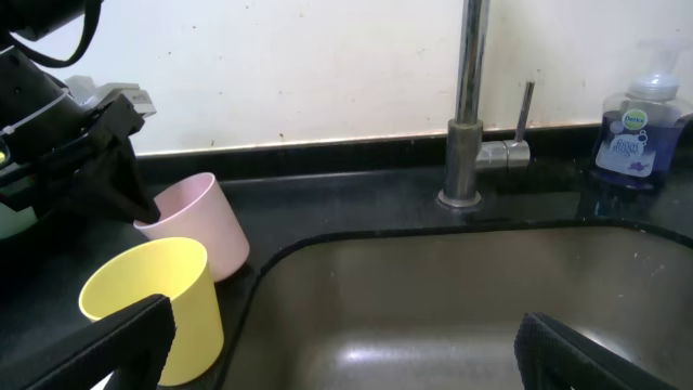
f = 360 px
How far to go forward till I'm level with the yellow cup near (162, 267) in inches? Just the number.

5.3

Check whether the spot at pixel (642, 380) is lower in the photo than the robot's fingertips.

yes

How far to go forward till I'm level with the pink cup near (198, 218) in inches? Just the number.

6.9

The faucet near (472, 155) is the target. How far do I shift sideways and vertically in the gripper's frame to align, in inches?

right: 5.2 and down: 2.6

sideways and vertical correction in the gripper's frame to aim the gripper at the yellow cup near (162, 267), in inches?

left: 5.5 and down: 3.7

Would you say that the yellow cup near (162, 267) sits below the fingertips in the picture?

no

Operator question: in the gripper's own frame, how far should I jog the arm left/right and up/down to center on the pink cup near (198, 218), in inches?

left: 4.9 and down: 3.0

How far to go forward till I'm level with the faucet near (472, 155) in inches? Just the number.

11.6

